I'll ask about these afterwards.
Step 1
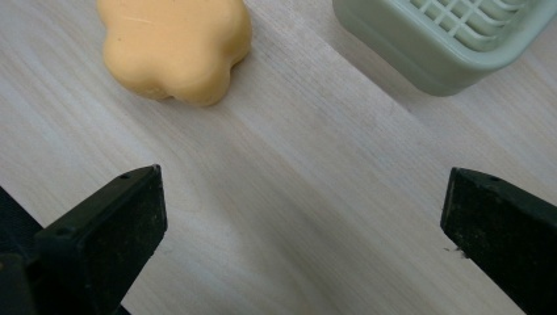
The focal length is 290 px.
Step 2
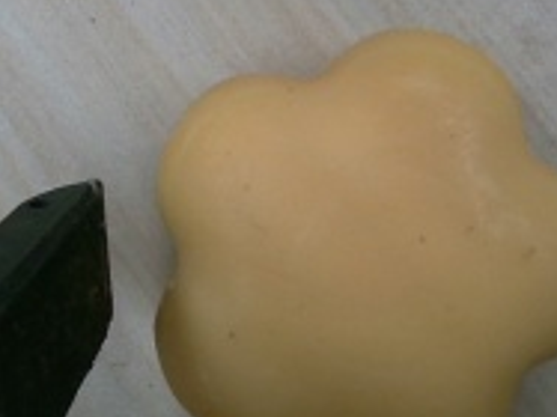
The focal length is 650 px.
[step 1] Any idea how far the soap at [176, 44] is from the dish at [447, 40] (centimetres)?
11.0 centimeters
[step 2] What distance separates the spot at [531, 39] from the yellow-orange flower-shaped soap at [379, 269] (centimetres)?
6.1 centimeters
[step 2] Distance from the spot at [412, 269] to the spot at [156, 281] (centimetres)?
5.8 centimeters
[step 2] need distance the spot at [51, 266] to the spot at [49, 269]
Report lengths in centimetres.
0.1 centimeters
